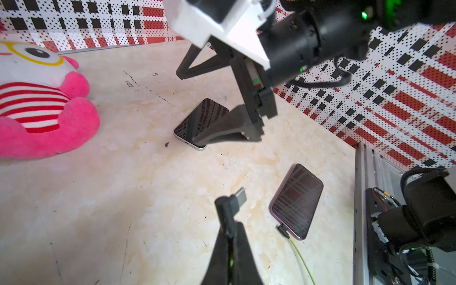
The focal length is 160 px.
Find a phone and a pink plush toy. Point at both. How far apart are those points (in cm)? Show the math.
Phone: at (293, 204), depth ≈ 30.0 cm
Pink plush toy: at (49, 120), depth ≈ 19.9 cm
Offset in the image plane ≈ 36.9 cm
Depth offset = 30.0 - 19.9 = 10.1 cm
Straight-line distance = sqrt(offset in the image plane^2 + depth offset^2) = sqrt(36.9^2 + 10.1^2) = 38.3 cm
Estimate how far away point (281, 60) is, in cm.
15.6
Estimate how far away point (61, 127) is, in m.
0.21
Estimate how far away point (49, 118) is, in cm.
19.9
